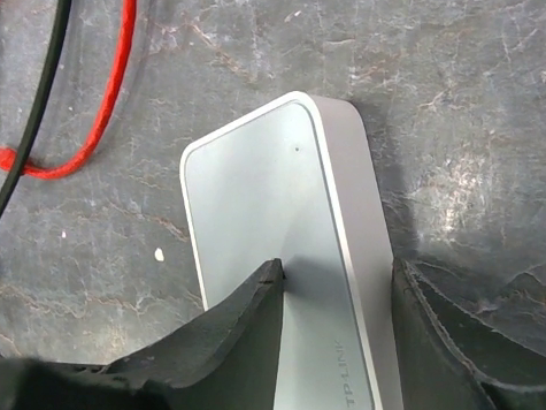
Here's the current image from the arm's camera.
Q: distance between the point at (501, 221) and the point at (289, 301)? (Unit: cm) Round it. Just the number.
7
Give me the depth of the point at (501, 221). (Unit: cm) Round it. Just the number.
13
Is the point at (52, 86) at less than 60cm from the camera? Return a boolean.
True
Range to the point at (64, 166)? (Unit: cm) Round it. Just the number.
29
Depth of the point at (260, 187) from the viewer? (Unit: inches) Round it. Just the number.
6
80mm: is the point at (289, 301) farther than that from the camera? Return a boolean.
True
